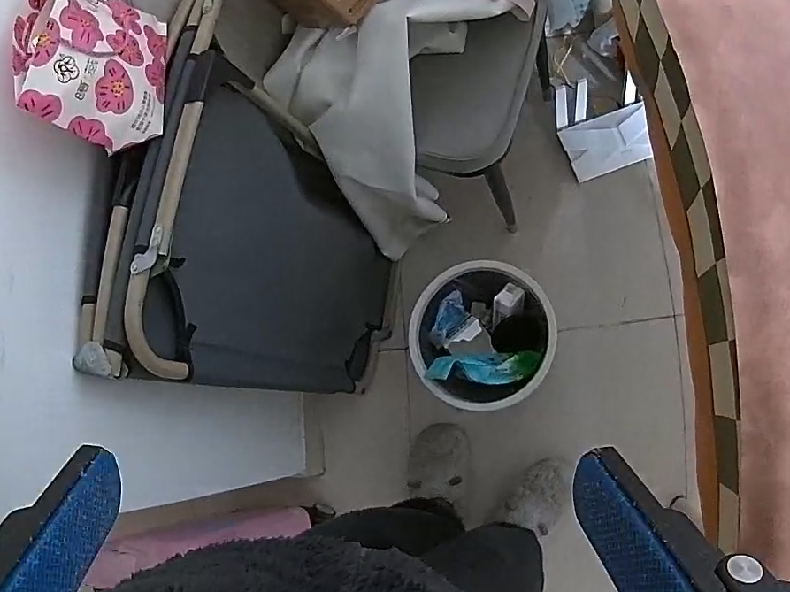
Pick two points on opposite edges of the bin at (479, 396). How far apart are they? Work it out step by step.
Actual span ≈ 24.9 cm
Edge pixels: (413, 308), (551, 363)
Apparent span = √((551 − 413)² + (363 − 308)²) = 149 px
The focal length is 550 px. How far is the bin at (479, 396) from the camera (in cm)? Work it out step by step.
Depth = focal length × actual span / apparent span = 550 × 24.9 / 149 = 91.9 cm
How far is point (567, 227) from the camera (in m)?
1.09
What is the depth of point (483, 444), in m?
1.09
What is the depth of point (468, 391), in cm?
91.2
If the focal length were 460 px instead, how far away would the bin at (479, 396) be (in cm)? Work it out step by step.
Depth = focal length × actual span / apparent span = 460 × 24.9 / 149 = 76.9 cm
